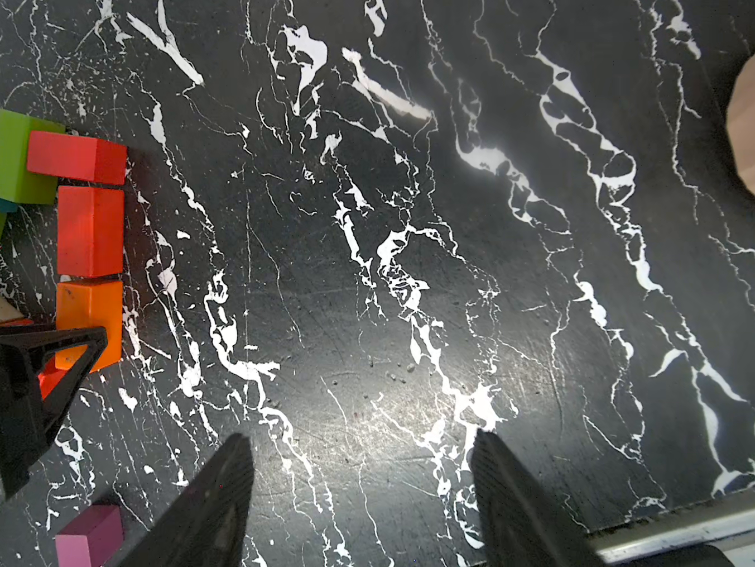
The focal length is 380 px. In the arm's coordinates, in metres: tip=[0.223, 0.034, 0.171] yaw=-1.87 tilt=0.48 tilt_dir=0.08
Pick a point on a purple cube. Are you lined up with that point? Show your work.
Purple cube: pixel (91, 537)
Going straight down, the gripper lands at: (414, 314)
Error right in the picture: about -0.233 m
Error up in the picture: about -0.160 m
Picture right, in the arm's axes = (cos(yaw), sin(yaw)) = (cos(-1.87), sin(-1.87)) = (-0.295, -0.956)
Picture up, in the arm's axes = (-sin(yaw), cos(yaw)) = (0.956, -0.295)
Move = error right * picture right + error up * picture up = -0.233 * (-0.295, -0.956) + (-0.160) * (0.956, -0.295) = (-0.084, 0.270) m
New position = tip + move = (0.223, 0.034) + (-0.084, 0.270) = (0.139, 0.304) m
Length of the move = sqrt((-0.084)^2 + 0.270^2) = 0.283 m
Lined up (within 0.02 m)? 0.283 >= 0.02, so no
